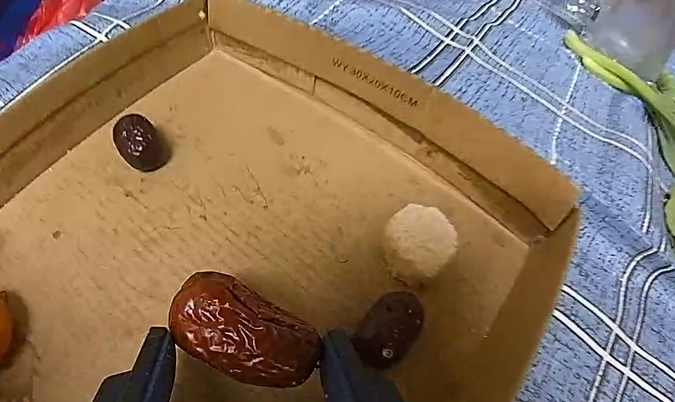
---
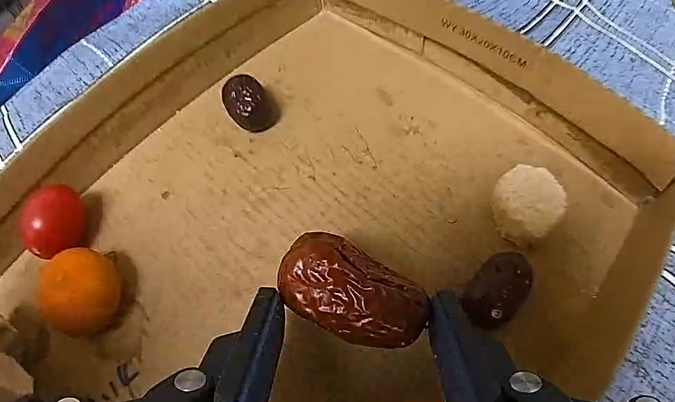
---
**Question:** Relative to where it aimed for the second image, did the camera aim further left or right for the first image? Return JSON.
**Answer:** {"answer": "right"}

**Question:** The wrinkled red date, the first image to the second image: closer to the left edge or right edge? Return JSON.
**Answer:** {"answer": "right edge"}

